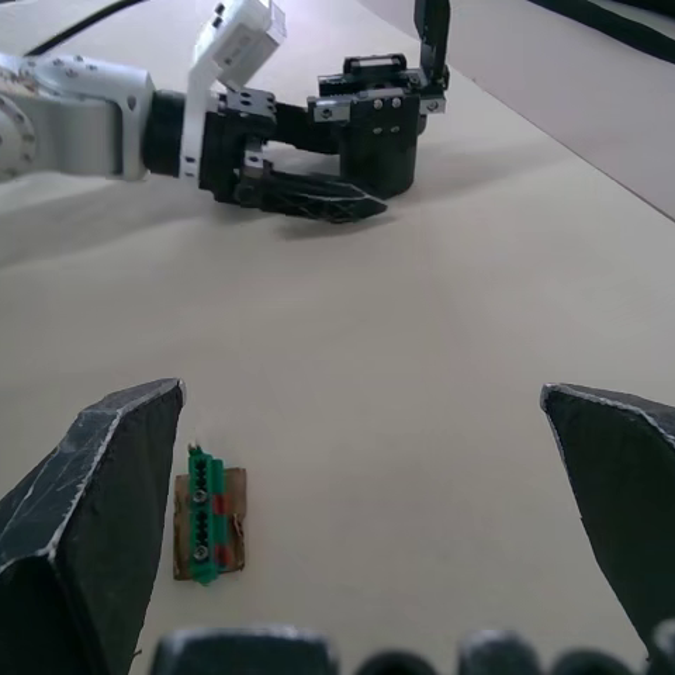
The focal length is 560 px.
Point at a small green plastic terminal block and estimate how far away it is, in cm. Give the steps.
Location: (210, 551)
Endpoints: (207, 453), (210, 582)
Span in pixels = sqrt((210 - 207)^2 + (582 - 453)^2) = 129 px
Actual span ≈ 4.5 cm
Depth = focal length * actual span / span in pixels = 560 * 4.5 / 129 = 19.5 cm
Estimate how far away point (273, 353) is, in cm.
26.3
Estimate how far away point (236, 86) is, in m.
0.298
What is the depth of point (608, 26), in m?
0.487
